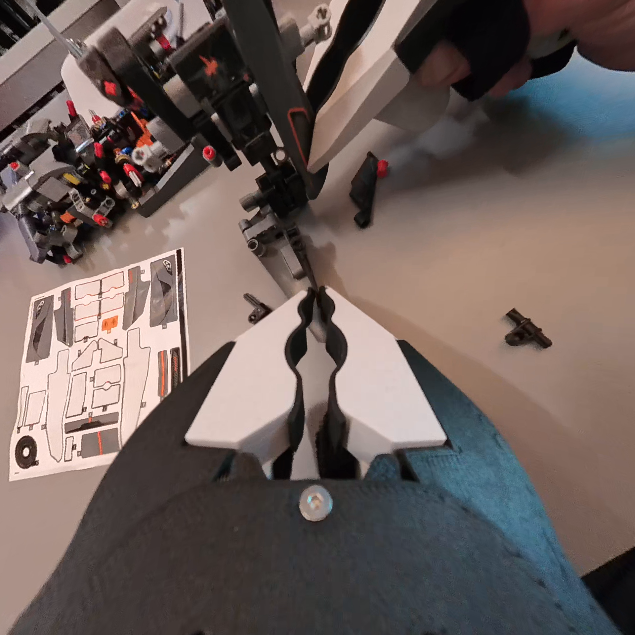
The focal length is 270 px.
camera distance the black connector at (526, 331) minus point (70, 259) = -4 inches
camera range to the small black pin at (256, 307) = 7 inches
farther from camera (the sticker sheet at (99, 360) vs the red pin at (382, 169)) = the sticker sheet
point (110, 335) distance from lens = 8 inches
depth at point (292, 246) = 6 inches
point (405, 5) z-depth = 4 inches
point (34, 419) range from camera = 8 inches
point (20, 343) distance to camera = 9 inches
